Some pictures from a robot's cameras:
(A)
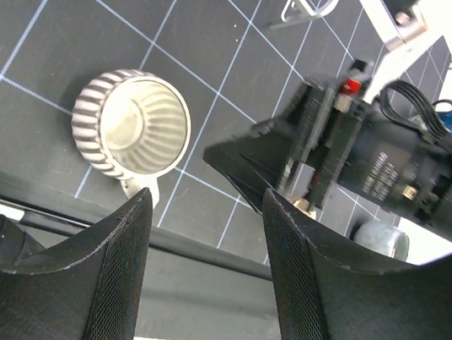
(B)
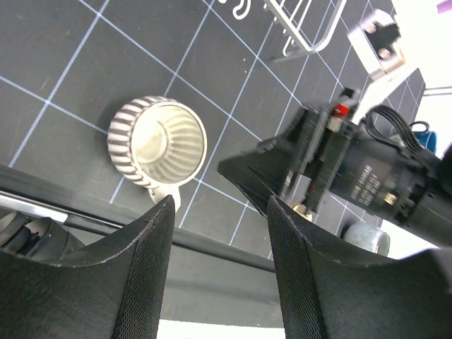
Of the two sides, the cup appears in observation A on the left.
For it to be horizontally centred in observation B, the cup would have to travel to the right.
